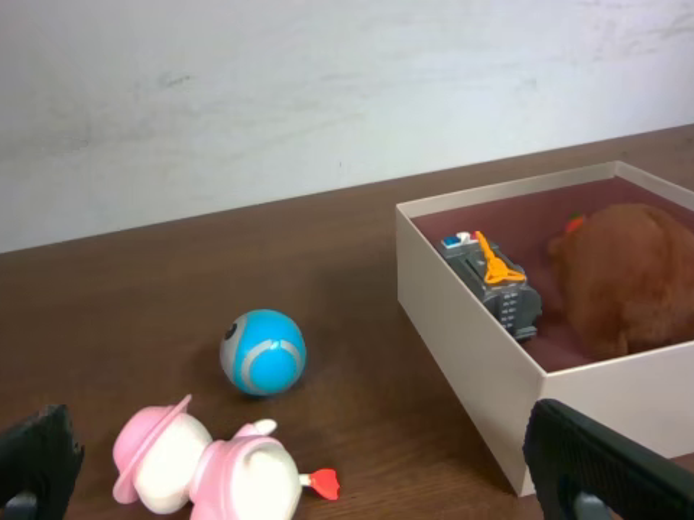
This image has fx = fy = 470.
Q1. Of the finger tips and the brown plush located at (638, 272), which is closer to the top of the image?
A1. The brown plush located at (638, 272)

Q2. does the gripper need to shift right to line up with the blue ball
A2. No

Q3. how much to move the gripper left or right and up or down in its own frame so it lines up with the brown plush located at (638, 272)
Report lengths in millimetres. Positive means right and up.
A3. [212, -65]

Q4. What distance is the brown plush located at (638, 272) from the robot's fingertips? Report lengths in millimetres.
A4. 294

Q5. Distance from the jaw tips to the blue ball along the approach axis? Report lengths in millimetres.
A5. 175

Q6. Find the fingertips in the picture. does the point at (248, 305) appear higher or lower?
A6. Higher

